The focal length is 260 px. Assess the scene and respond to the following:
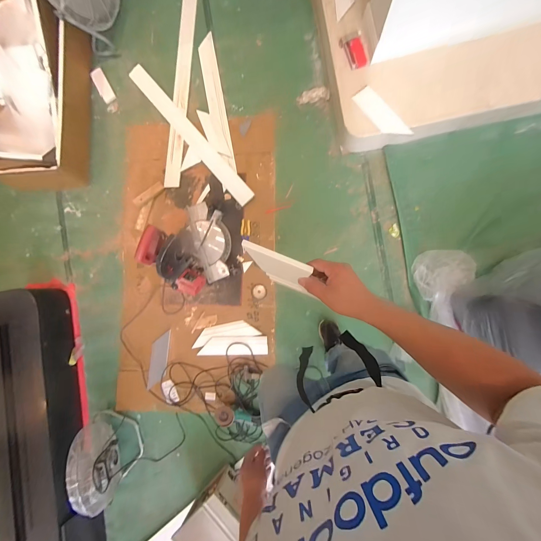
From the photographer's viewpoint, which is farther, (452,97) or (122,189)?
(122,189)

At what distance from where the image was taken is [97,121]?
169.0 cm

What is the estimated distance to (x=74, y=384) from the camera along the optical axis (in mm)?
1534

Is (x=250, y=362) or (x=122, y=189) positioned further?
(x=122, y=189)

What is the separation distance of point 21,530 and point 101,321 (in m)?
1.106

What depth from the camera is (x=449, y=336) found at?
1.265 feet

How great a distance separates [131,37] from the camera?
165.4 centimetres

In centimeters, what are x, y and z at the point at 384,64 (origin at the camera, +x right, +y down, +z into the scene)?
(57.1, -103.5, 131.7)

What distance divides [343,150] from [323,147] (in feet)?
0.359

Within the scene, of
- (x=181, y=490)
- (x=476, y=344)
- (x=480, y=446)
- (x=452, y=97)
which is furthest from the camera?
(x=181, y=490)

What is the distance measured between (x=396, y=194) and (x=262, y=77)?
41.08 inches

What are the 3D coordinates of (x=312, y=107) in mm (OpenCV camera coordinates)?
(240, -923, 1487)

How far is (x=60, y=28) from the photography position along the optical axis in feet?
4.798

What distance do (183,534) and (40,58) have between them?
251.8 centimetres

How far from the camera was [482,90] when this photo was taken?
1310 millimetres

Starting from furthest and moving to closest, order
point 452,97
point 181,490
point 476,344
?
point 181,490
point 452,97
point 476,344

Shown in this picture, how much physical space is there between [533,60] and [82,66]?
7.974ft

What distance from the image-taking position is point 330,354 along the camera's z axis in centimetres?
126.4

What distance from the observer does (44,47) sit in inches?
56.41

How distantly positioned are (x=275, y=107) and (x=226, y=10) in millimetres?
687

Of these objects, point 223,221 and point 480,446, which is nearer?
point 480,446

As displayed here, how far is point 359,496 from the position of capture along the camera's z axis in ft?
0.778

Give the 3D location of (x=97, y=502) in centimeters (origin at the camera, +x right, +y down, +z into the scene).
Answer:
(-81.6, 109.3, 123.6)
